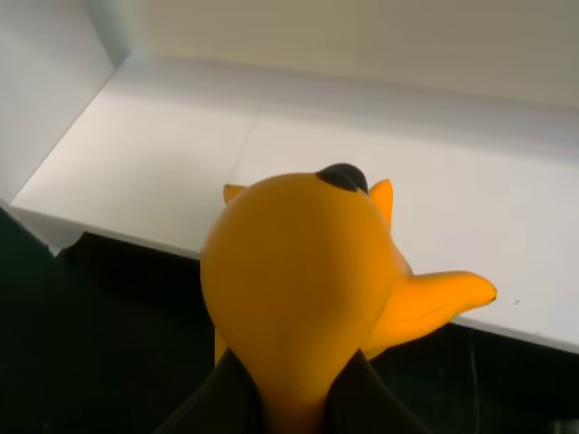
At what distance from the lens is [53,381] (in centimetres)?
30.6

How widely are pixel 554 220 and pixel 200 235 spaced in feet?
0.785

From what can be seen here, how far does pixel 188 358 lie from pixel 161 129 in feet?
0.647

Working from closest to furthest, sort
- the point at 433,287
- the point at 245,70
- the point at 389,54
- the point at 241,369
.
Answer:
the point at 241,369 → the point at 433,287 → the point at 389,54 → the point at 245,70

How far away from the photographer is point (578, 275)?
9.67 inches

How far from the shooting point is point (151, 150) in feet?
1.066

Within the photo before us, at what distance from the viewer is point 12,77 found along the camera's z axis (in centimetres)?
27.3

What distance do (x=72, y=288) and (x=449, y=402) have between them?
0.334 metres

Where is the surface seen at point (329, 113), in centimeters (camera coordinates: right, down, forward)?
(3.4, -8.8, 33.7)

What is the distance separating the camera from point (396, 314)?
4.44 inches

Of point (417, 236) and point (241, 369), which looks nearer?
point (241, 369)

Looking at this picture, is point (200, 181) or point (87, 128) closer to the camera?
point (200, 181)

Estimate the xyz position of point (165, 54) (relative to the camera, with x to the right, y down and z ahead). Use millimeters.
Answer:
(-125, -164, 387)

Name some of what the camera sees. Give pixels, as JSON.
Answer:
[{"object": "orange duck toy", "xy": [308, 283]}]

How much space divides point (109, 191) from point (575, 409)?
383mm

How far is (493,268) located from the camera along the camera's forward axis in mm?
251

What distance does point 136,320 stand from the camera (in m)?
0.336

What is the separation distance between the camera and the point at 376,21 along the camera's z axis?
0.305 m
